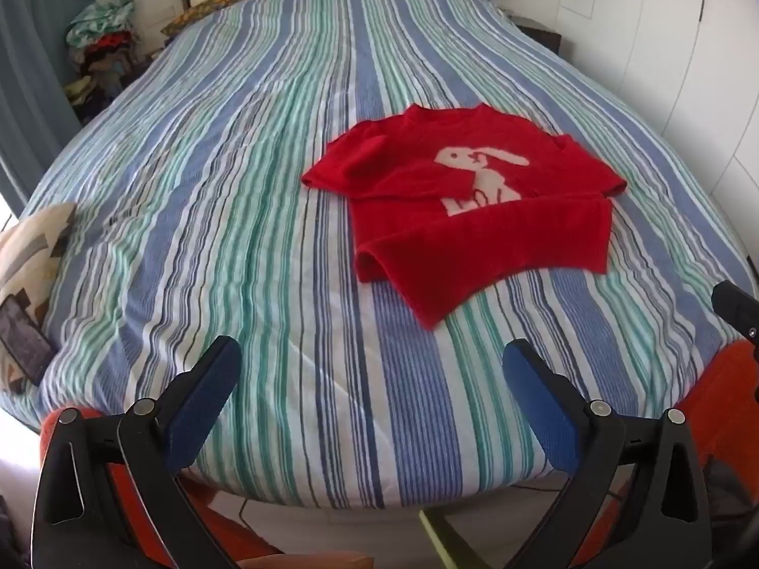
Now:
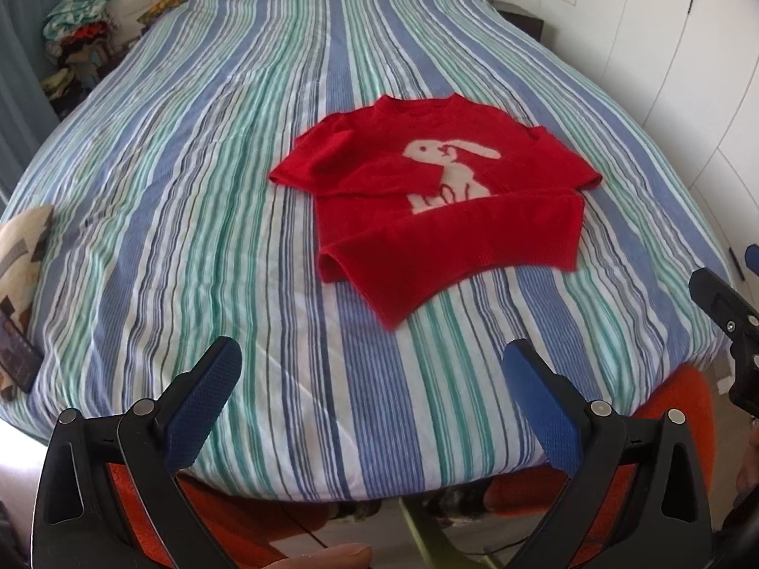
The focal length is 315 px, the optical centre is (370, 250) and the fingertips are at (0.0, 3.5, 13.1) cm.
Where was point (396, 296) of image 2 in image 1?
[435, 296]
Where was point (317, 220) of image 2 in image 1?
[352, 222]
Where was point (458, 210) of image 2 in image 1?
[493, 213]
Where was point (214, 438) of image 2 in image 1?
[237, 437]
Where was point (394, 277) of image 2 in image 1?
[431, 276]
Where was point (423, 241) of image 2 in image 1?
[460, 242]
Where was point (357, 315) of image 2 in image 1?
[394, 314]
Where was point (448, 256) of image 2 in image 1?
[485, 257]
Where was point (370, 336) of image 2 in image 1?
[407, 336]
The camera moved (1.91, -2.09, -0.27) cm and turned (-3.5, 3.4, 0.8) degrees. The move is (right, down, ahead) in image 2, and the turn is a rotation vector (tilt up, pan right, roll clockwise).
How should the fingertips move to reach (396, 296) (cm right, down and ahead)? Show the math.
In image 1: (435, 296)
Lens distortion: small
Without the rotation = (435, 296) rotated by (3.5, -3.4, -0.8) degrees = (416, 275)
Shift in y = 275 − 296 = -21 px
Pixels from centre = 275 − 250 = 25 px
Depth = (focal length × move down − pixels from centre × move ahead) ÷ shift = (315 × (-2.09) − 25 × (-0.27)) ÷ (-21) = (-658.35 − (-6.75)) ÷ (-21) = -651.6 ÷ (-21) = 31.0 cm
Right of the camera = (x − centre x) × depth ÷ focal length = (396 − 370) × 31.0 ÷ 315 = 2.6 cm
Down from the camera = (y − centre y) × depth ÷ focal length = (296 − 250) × 31.0 ÷ 315 = 4.5 cm
Offset = (right, down, depth) − fingertips = (2.6, 4.5, 31.0) − (0.0, 3.5, 13.1) = (2.6, 1.0, 17.9) cm
Between the fingers? no
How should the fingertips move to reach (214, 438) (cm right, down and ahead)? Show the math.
In image 1: (237, 437)
Lens distortion: too large to triangulate
Depth ≈ 22.9 cm
Right of the camera ≈ -14.6 cm
Down from the camera ≈ 17.5 cm
Offset = (right, down, depth) − fingertips = (-14.6, 17.5, 22.9) − (0.0, 3.5, 13.1) = (-14.6, 14.0, 9.8) cm
Between the fingers? no
